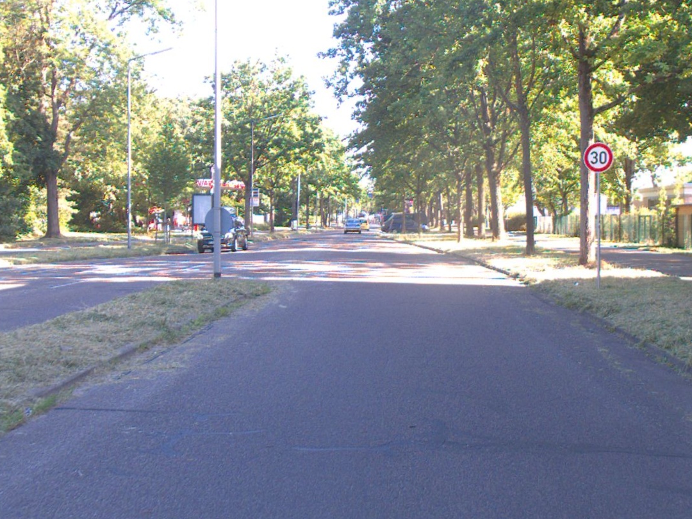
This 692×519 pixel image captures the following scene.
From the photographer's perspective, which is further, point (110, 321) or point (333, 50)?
point (333, 50)

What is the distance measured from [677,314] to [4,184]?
4350cm

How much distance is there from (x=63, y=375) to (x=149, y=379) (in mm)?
789

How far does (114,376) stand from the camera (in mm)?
9868

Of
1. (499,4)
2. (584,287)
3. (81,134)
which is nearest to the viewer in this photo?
(584,287)

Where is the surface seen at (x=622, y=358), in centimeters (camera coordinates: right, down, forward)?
(311, 106, 1181)

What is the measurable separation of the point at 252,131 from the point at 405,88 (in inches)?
958

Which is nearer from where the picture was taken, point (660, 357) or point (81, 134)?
point (660, 357)

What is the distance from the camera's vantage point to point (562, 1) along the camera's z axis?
24429 millimetres

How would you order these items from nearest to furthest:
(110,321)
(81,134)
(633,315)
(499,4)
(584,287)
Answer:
(110,321) < (633,315) < (584,287) < (499,4) < (81,134)

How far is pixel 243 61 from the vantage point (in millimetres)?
76849

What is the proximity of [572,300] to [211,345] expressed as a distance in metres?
8.87

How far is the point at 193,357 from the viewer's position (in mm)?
11162

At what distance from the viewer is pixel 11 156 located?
48.3 m

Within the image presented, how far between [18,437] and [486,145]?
1790 inches

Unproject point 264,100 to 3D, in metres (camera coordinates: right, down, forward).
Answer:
(-6.20, -11.63, 78.77)

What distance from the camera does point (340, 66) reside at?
49.8m

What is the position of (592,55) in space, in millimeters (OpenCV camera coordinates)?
(6296, -4976, 26540)

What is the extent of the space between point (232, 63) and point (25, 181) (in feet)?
89.3

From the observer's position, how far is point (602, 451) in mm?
7151

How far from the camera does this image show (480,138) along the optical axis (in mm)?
50471

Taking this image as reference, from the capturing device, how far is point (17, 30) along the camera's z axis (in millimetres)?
54604
